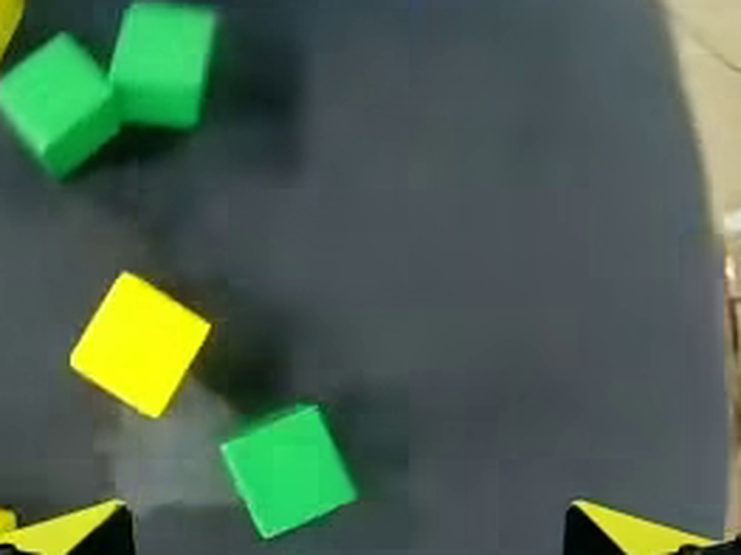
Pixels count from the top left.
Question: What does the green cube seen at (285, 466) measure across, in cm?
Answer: 2.8

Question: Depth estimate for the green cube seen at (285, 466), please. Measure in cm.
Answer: 15.5

